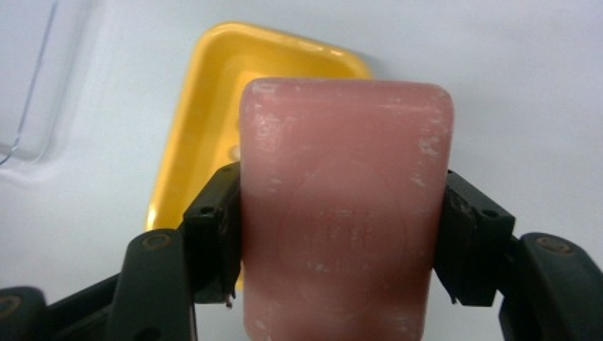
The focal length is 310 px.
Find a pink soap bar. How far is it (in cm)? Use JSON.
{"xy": [346, 138], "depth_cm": 6.5}
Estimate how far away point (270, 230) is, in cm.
7.1
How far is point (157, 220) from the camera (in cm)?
15.9
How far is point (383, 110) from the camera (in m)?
0.064
